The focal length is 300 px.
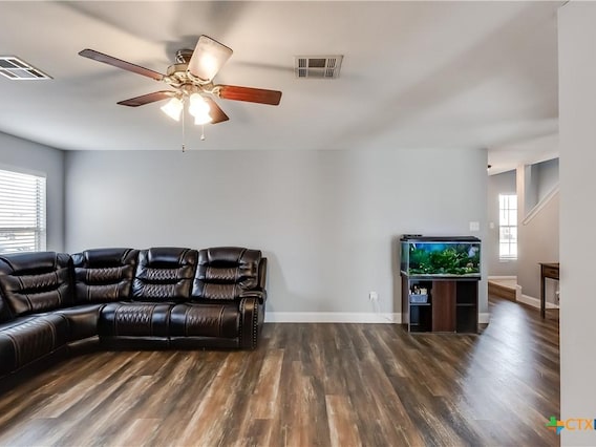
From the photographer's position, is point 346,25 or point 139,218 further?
point 139,218

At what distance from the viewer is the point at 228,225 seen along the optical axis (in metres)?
4.52

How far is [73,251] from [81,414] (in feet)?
10.1

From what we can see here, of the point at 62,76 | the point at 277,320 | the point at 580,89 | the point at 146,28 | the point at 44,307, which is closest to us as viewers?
the point at 580,89

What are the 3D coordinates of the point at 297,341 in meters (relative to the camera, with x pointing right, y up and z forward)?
(0.00, -1.43, 3.67)

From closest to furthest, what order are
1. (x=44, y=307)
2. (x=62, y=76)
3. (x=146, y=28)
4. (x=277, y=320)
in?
(x=146, y=28), (x=62, y=76), (x=44, y=307), (x=277, y=320)

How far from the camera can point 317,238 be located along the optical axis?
448 centimetres

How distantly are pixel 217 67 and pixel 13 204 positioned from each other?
3.86 metres

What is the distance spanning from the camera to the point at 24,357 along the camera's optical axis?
8.53 feet

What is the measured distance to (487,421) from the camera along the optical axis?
84.7 inches

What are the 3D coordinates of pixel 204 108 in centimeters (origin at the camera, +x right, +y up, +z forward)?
(-61, 74, 197)

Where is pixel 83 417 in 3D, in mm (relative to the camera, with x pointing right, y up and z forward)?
(-1554, -1404, 2214)

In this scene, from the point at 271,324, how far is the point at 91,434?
2.51 meters

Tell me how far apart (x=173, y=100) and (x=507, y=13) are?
6.42 feet

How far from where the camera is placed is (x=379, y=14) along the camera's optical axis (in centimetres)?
154

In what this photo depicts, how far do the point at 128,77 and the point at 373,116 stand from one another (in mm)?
2148

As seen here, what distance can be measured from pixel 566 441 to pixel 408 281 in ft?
8.47

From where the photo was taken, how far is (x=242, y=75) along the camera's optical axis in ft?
7.10

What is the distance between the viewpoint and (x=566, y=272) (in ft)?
4.77

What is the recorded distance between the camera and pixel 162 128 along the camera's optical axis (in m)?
3.49

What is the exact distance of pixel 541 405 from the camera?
234cm

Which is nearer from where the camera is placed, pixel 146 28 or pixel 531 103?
pixel 146 28

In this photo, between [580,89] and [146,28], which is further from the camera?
[146,28]
